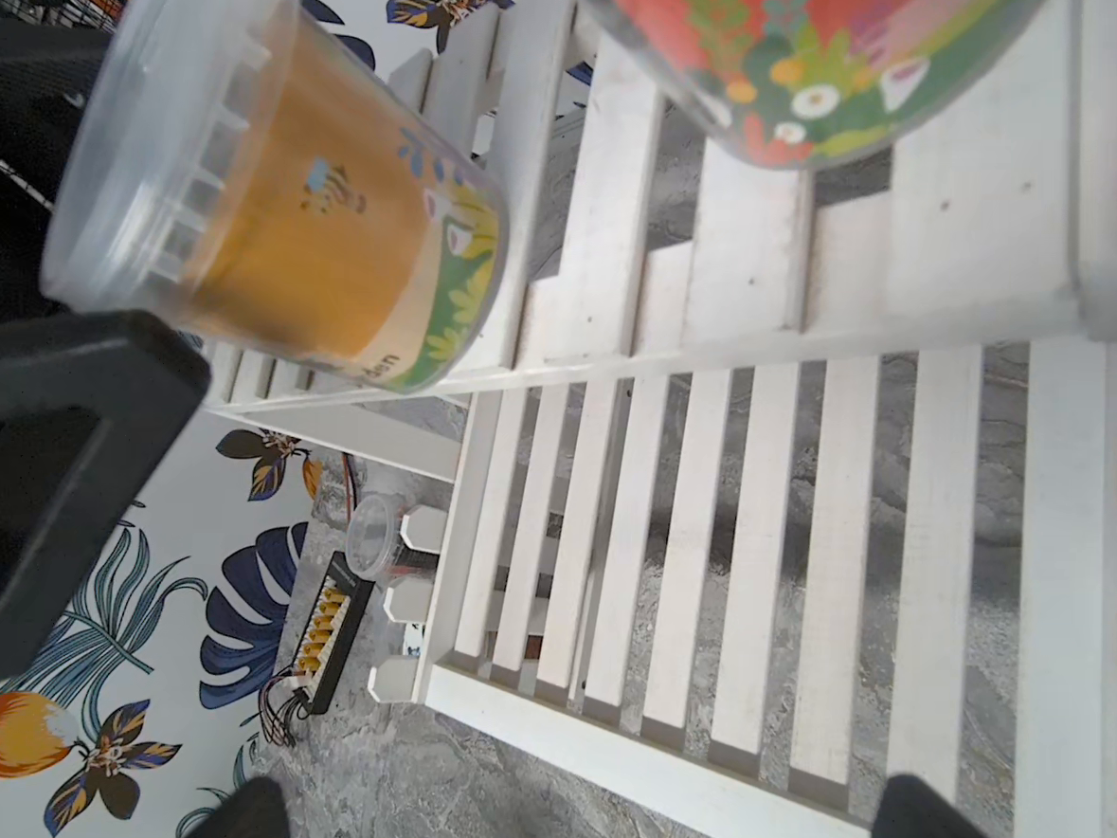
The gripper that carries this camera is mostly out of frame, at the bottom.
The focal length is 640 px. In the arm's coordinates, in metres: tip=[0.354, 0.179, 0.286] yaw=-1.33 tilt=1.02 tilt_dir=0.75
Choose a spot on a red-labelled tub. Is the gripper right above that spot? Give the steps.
Red-labelled tub: at (791, 16)
Going straight down, the gripper lands at: (962, 755)
Error right in the picture: about 0.053 m, ignoring height (the point only appears left of the landing spot because of the viewpoint)
Error up in the picture: about 0.078 m
Picture right, in the arm's axes = (cos(yaw), sin(yaw)) = (cos(-1.33), sin(-1.33)) = (0.238, -0.971)
Picture up, in the arm's axes = (-sin(yaw), cos(yaw)) = (0.971, 0.238)
Move = error right * picture right + error up * picture up = 0.053 * (0.238, -0.971) + 0.078 * (0.971, 0.238) = (0.088, -0.033) m
Goal = tip + move = (0.354, 0.179) + (0.088, -0.033) = (0.442, 0.146) m
Distance to move = sqrt(0.088^2 + (-0.033)^2) = 0.094 m
Lined up (within 0.02 m)? 0.094 >= 0.02, so no
